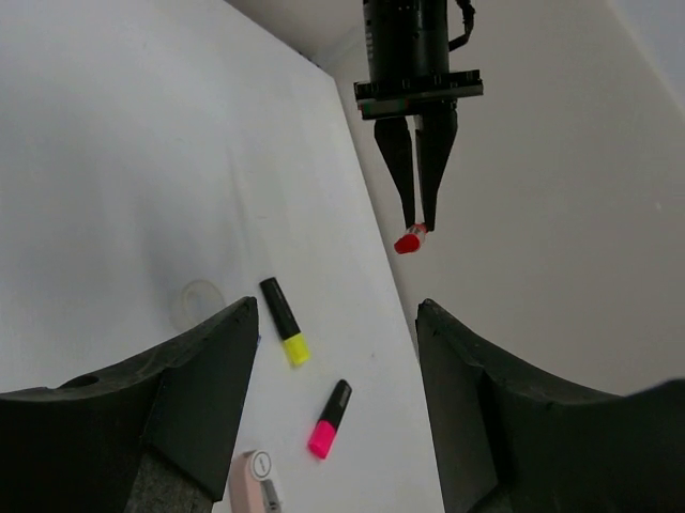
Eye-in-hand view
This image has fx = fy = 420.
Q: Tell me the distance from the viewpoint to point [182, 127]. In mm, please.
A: I'd say 478 millimeters.
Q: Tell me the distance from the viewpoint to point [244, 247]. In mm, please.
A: I'd say 492 millimeters.
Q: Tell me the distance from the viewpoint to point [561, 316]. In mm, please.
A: I'd say 639 millimeters.
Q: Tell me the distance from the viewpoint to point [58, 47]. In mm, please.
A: I'd say 385 millimeters.
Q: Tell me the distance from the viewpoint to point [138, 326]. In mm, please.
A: I'd say 353 millimeters.
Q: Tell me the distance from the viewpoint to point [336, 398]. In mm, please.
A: I'd say 511 millimeters.
